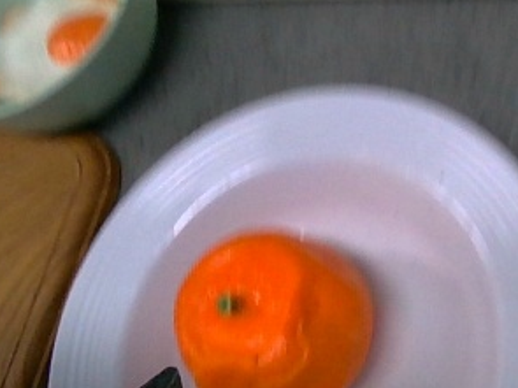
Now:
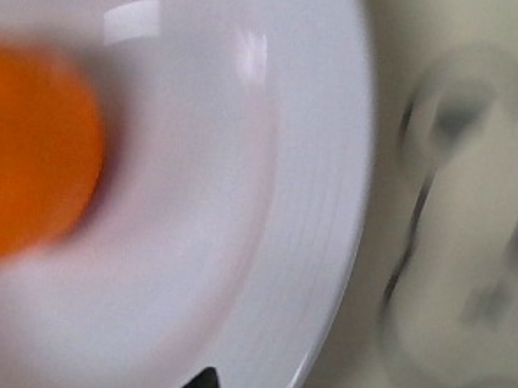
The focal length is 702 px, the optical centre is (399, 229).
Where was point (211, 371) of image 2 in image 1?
on the gripper
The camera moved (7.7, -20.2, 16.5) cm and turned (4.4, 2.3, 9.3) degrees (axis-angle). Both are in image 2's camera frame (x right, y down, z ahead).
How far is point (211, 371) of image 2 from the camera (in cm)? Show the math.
In image 1: it moves with the camera, so can't triangulate
Depth by eye ≈ 10.1 cm
